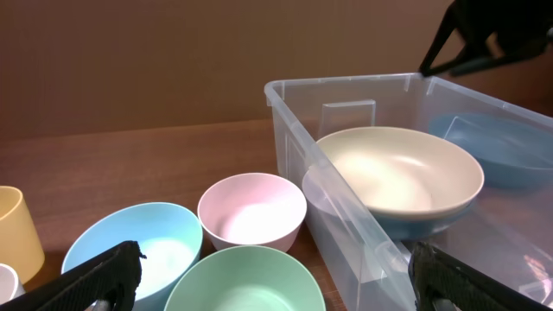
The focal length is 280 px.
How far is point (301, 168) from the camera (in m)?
0.31
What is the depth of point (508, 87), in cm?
72.7
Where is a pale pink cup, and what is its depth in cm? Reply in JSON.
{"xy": [252, 206], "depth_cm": 35.9}
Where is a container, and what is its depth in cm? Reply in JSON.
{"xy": [498, 240], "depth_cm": 32.4}
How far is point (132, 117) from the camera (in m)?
0.56
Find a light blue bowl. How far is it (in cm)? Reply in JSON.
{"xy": [510, 145], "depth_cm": 33.4}
